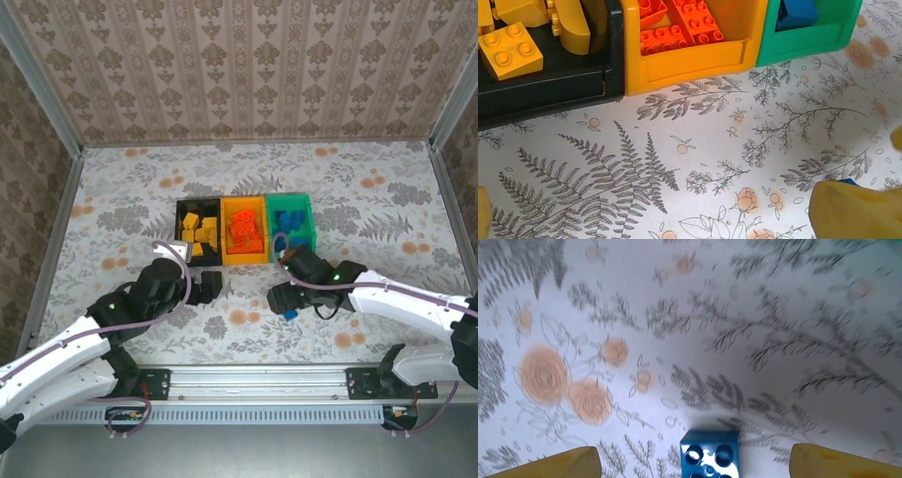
If the gripper were to line up with the black bin at 525,93, would it shift left or right?
Left
